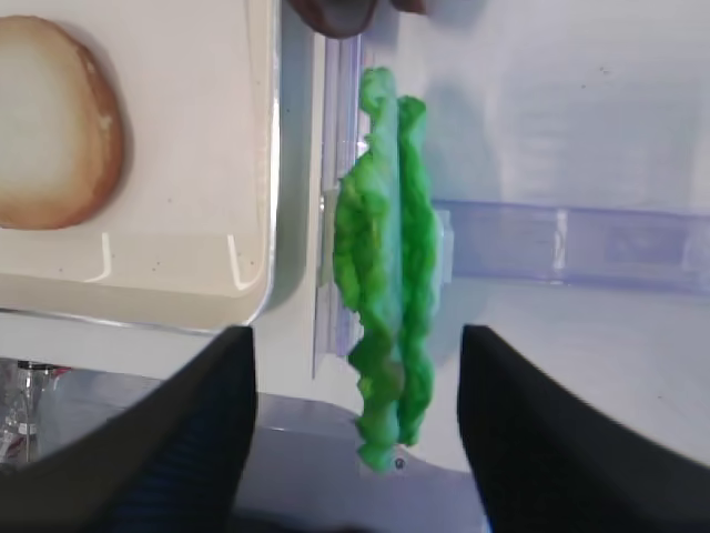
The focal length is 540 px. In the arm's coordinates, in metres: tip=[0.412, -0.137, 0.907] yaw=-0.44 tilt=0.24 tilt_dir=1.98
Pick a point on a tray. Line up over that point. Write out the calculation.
Tray: at (261, 167)
Where the gripper would land: (356, 360)
Error right in the image ≈ -0.068 m
Error up in the image ≈ 0.033 m
Image right, in the arm's axes = (cos(yaw), sin(yaw)) = (cos(-0.44), sin(-0.44)) = (0.905, -0.426)
Image up, in the arm's axes = (-sin(yaw), cos(yaw)) = (0.426, 0.905)
Move = error right * image right + error up * image up = -0.068 * (0.905, -0.426) + 0.033 * (0.426, 0.905) = (-0.047, 0.059) m
New position = tip + move = (0.412, -0.137) + (-0.047, 0.059) = (0.365, -0.078) m
Length of the move = sqrt((-0.047)^2 + 0.059^2) = 0.075 m
Already lined up (within 0.02 m)? 0.075 >= 0.02, so no
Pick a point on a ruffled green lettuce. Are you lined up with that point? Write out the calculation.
Ruffled green lettuce: at (388, 255)
Where the gripper would land: (356, 360)
Error right in the image ≈ 0.006 m
Error up in the image ≈ 0.024 m
Image right, in the arm's axes = (cos(yaw), sin(yaw)) = (cos(-0.44), sin(-0.44)) = (0.905, -0.426)
Image up, in the arm's axes = (-sin(yaw), cos(yaw)) = (0.426, 0.905)
Move = error right * image right + error up * image up = 0.006 * (0.905, -0.426) + 0.024 * (0.426, 0.905) = (0.016, 0.019) m
New position = tip + move = (0.412, -0.137) + (0.016, 0.019) = (0.428, -0.118) m
Length of the move = sqrt(0.016^2 + 0.019^2) = 0.025 m
Lined up (within 0.02 m)? 0.025 >= 0.02, so no
